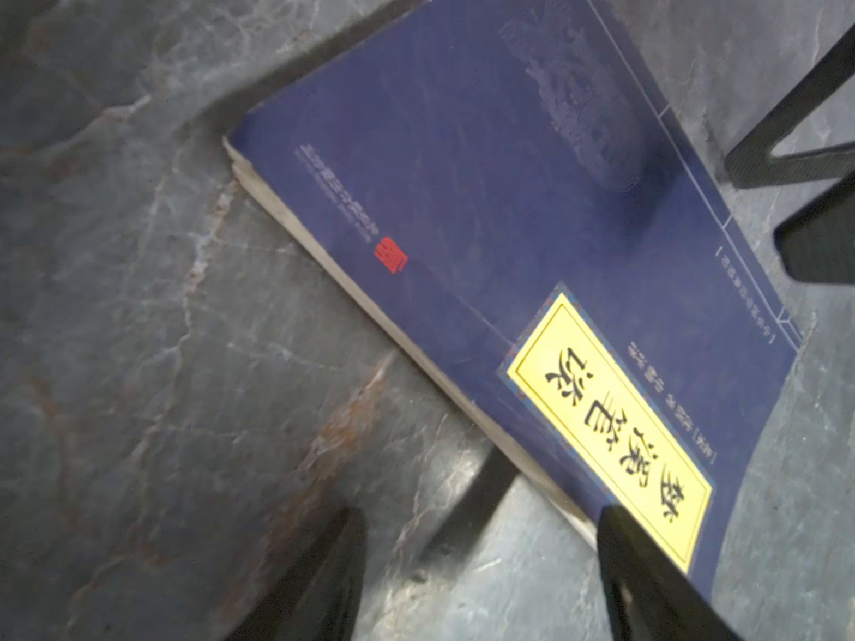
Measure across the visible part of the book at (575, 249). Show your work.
Physical size ≈ 18.9 cm
Edge pixels: (368, 37), (758, 437)
Size in pixels = √((758 − 368)² + (437 − 37)²) = 559 px
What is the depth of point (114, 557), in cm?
8.0
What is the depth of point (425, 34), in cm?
9.8
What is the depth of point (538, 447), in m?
0.101
